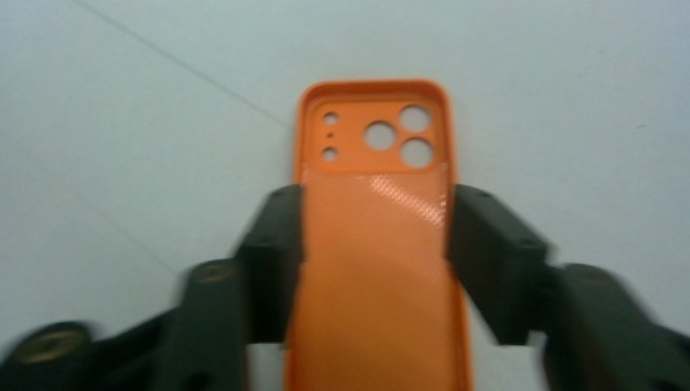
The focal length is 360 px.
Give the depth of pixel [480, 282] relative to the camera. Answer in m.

0.083 m

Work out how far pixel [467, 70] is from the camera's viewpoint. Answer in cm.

19.4 cm

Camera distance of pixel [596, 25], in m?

0.198 m

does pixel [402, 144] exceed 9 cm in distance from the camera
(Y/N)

Y

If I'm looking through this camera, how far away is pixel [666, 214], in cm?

16.3 cm

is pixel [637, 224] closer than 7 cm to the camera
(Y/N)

N

